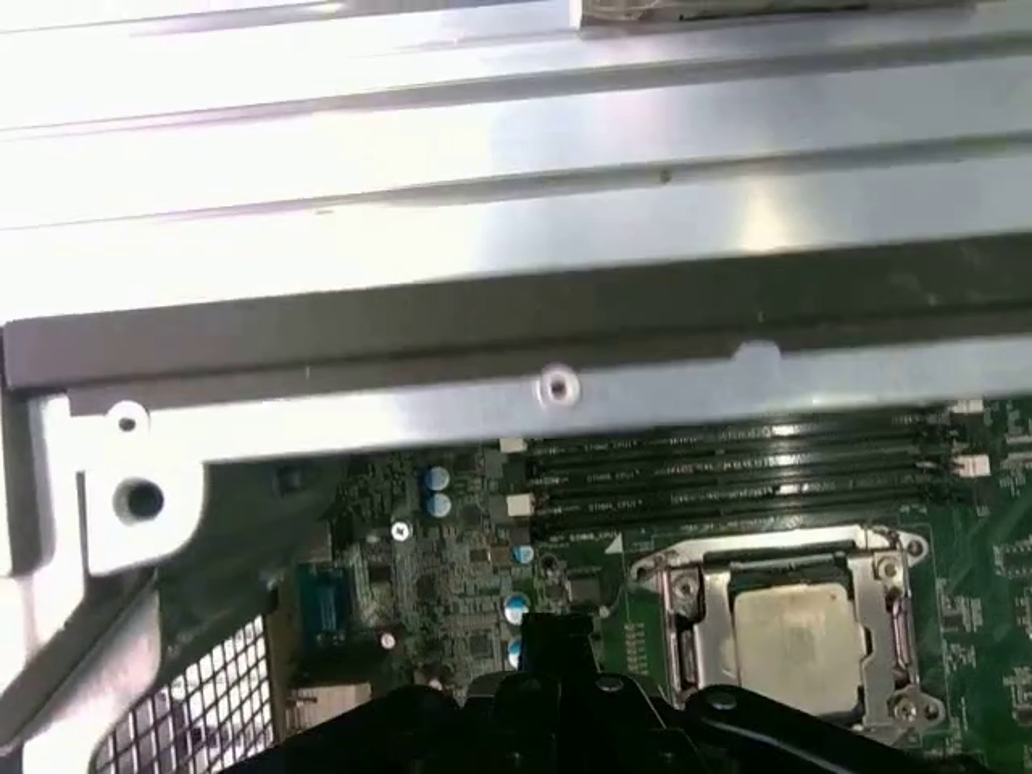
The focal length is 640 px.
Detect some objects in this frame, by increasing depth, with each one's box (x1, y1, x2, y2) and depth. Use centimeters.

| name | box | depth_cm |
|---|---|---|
| silver cpu processor | [630, 526, 945, 743] | 21.1 |
| green computer motherboard | [297, 398, 1032, 772] | 21.2 |

